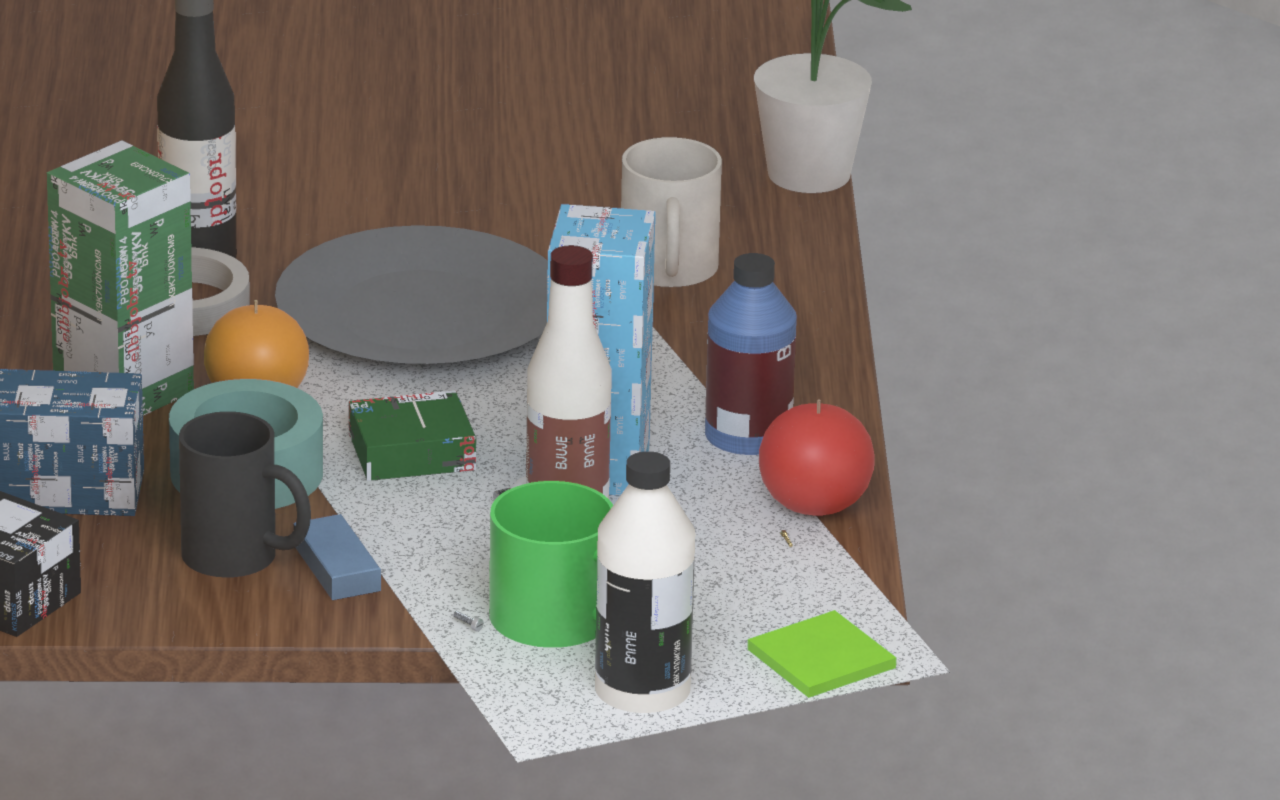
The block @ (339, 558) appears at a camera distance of 4.15 m.
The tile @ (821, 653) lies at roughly 4.07 m from the camera.
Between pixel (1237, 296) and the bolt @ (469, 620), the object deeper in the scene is pixel (1237, 296).
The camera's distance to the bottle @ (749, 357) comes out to 4.29 m.
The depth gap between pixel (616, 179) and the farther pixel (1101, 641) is 1.20 m.
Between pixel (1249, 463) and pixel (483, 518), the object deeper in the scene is pixel (1249, 463).
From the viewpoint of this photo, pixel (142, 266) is 4.30 m away.
